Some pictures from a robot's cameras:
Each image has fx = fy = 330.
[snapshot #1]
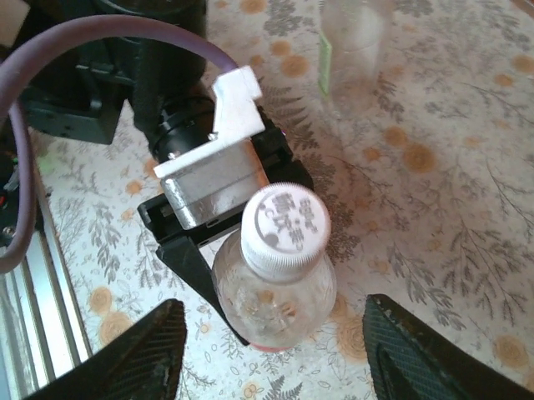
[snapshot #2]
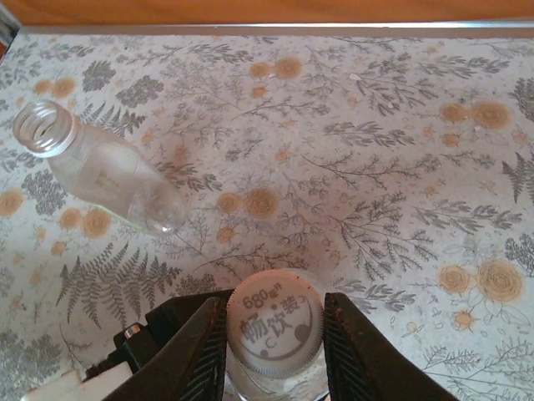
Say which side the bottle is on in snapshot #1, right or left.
Right.
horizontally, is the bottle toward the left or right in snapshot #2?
Left.
